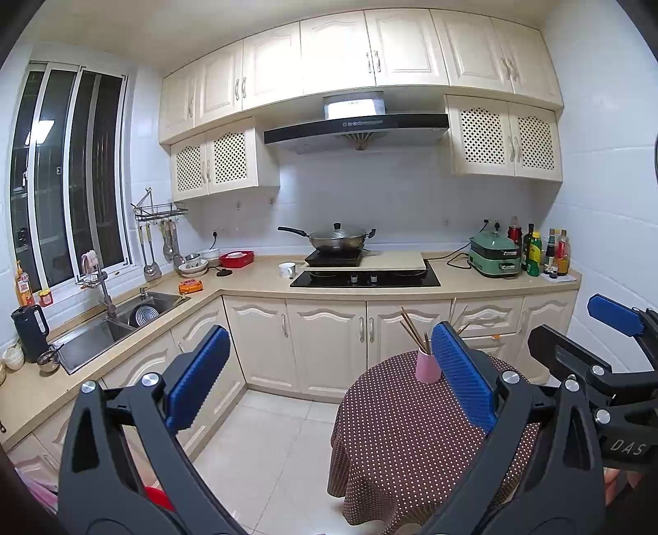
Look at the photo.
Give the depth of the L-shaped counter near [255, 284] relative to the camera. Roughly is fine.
4 feet
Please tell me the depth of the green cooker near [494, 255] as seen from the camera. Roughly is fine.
4 feet
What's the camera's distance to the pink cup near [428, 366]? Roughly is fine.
2 feet
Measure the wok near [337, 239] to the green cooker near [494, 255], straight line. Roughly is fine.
3 feet
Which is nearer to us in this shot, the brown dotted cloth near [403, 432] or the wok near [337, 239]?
the brown dotted cloth
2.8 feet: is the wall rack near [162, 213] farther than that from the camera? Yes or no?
yes
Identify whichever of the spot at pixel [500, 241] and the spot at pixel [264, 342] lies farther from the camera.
the spot at pixel [264, 342]
